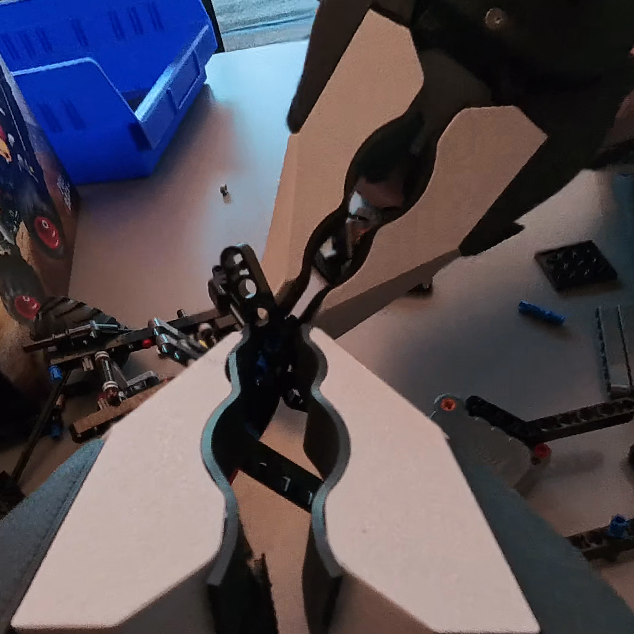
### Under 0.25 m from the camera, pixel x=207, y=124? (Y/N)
N.

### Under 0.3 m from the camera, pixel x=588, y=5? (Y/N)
Y.

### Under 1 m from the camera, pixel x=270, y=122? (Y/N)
Y.

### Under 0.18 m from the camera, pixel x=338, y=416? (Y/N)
Y.

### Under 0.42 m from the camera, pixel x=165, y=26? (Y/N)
N.

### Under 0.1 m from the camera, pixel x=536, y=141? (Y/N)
N.

